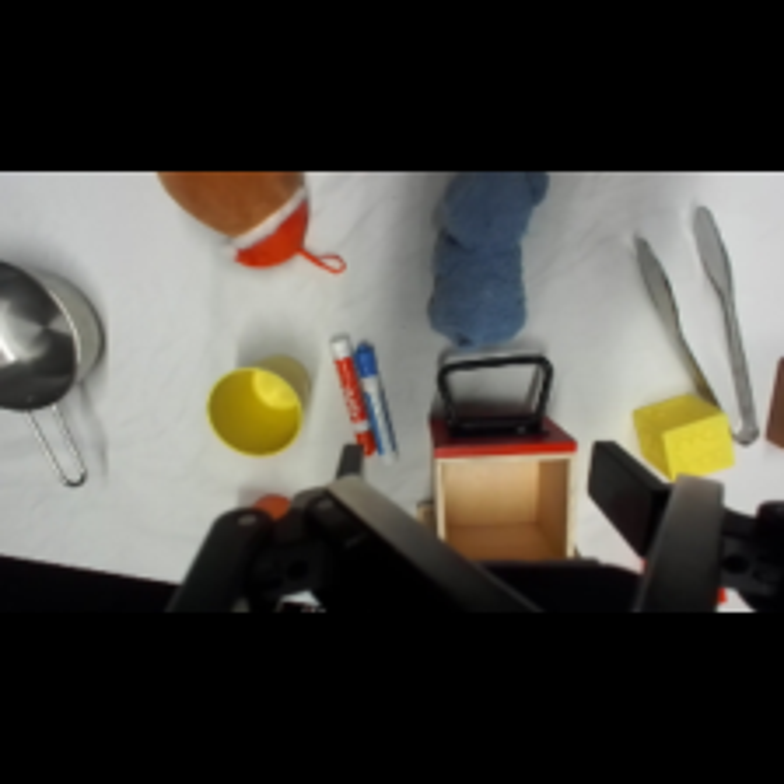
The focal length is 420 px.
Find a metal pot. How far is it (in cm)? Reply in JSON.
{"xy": [36, 341], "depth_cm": 42.0}
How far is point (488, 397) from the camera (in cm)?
42.8
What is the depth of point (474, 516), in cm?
46.1
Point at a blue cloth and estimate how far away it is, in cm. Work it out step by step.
Pixel: (484, 253)
Edges: (436, 248), (518, 263)
Apparent size = √((518 - 436)² + (263 - 248)²) = 83 px
Physical size ≈ 6.9 cm
Distance = focal length · physical size / apparent size = 420 · 6.9 / 83 = 34.9 cm
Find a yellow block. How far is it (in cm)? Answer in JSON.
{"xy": [680, 432], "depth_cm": 38.1}
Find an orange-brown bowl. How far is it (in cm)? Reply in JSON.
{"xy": [243, 208], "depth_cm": 31.7}
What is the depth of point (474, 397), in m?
0.429
